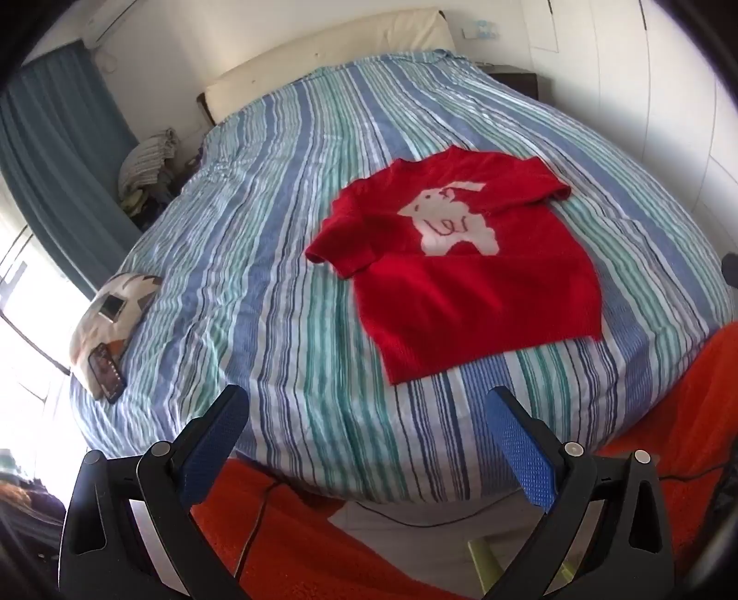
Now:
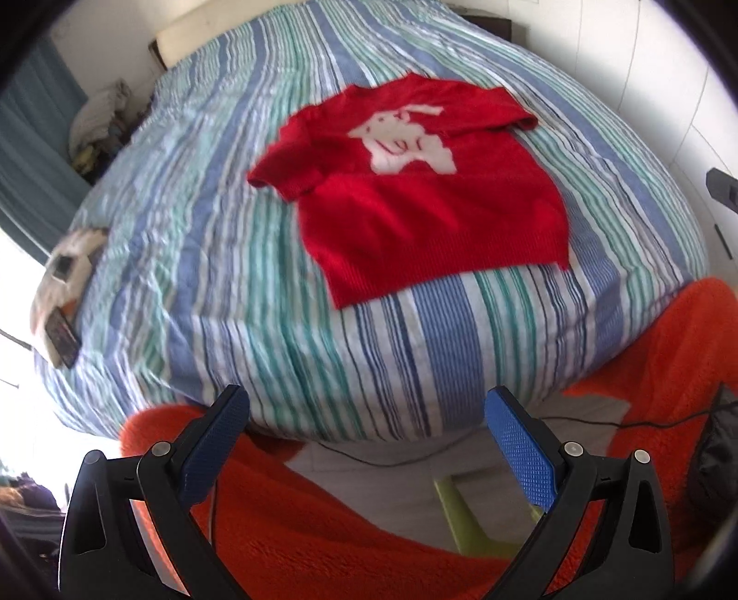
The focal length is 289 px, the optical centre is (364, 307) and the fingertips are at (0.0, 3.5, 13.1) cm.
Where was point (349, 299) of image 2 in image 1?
[403, 377]
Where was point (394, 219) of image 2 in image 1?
[444, 300]
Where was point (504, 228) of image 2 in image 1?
[543, 306]
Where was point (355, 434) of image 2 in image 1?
[400, 496]
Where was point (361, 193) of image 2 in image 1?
[413, 274]
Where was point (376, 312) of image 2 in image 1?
[427, 388]
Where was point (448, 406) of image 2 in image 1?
[487, 472]
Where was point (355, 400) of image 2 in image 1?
[403, 465]
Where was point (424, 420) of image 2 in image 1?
[465, 485]
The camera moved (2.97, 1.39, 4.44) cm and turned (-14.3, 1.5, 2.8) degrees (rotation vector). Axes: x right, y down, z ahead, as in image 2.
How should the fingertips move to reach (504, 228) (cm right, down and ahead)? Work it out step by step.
In image 1: (543, 306)
Lens distortion: too large to triangulate
Estimated depth ≈ 27.3 cm
Right of the camera ≈ 15.0 cm
Down from the camera ≈ -8.4 cm
Offset = (right, down, depth) − fingertips = (15.0, -8.4, 27.3) − (0.0, 3.5, 13.1) = (15.0, -11.9, 14.2) cm
Would the fingertips close on that exact spot? no
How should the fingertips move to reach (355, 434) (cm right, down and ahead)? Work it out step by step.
In image 1: (400, 496)
Lens distortion: too large to triangulate
Estimated depth ≈ 28.6 cm
Right of the camera ≈ -0.9 cm
Down from the camera ≈ 13.6 cm
Offset = (right, down, depth) − fingertips = (-0.9, 13.6, 28.6) − (0.0, 3.5, 13.1) = (-0.9, 10.1, 15.5) cm
Would the fingertips close on that exact spot? no
